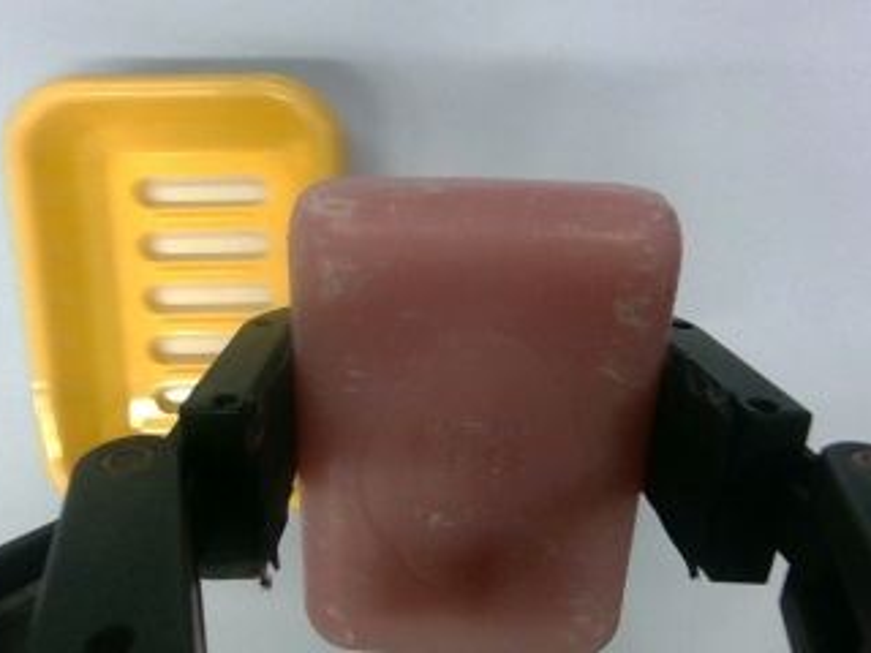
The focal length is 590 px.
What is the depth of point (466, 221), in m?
0.068
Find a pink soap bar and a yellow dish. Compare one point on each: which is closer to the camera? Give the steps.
Pink soap bar: pixel (483, 289), depth: about 6.9 cm
Yellow dish: pixel (161, 164), depth: about 18.8 cm
Comparison: 6.9 < 18.8
Closer to the camera: pink soap bar
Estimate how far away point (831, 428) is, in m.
0.230
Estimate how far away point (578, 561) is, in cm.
8.0
